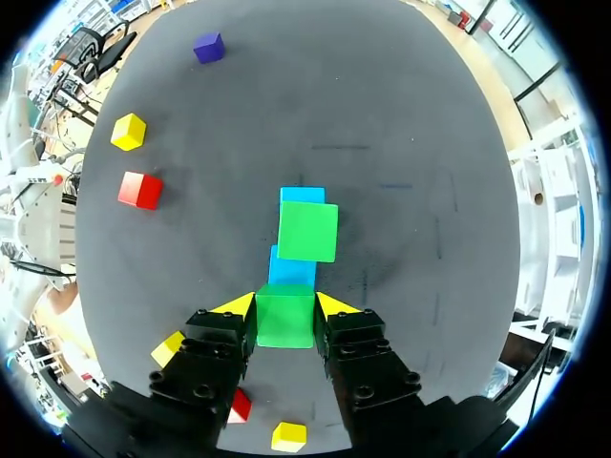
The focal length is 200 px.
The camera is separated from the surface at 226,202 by 16 cm.
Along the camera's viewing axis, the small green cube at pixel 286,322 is 9 cm out.
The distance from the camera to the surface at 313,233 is 10 cm.
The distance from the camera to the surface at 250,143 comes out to 17 cm.
